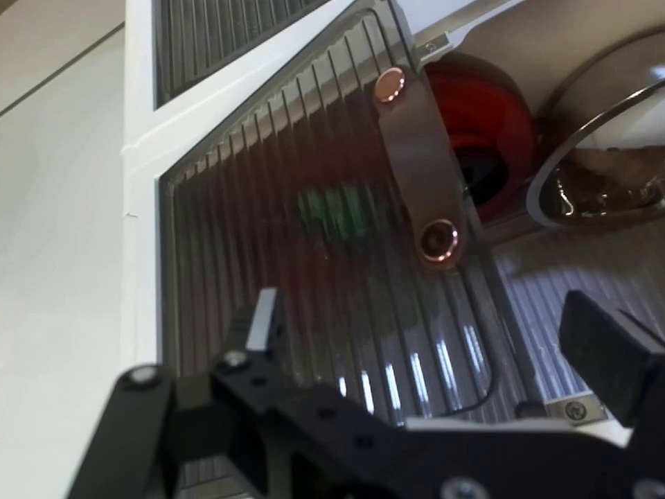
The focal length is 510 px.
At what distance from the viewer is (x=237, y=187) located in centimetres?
31.0

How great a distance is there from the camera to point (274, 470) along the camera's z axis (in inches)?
3.91

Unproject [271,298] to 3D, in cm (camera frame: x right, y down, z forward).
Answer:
(-1.8, 1.4, 14.7)

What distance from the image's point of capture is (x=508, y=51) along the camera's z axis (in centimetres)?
33.8

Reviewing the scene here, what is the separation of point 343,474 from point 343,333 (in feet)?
0.52

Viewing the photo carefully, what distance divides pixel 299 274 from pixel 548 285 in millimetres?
290

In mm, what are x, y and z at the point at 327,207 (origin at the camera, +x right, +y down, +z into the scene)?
(-2, -22, 270)

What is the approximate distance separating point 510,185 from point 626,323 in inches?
11.37

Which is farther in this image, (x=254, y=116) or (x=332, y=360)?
(x=254, y=116)

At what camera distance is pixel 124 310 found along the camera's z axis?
1.048 feet

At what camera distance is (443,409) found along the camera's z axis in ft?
0.67

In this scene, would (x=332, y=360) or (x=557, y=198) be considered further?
(x=557, y=198)

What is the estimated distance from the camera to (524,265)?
47.5 cm

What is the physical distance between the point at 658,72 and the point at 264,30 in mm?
252

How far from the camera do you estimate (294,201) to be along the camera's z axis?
283mm

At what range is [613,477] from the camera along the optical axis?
0.08m

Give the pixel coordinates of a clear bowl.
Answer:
(643, 174)

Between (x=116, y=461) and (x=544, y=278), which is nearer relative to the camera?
(x=116, y=461)
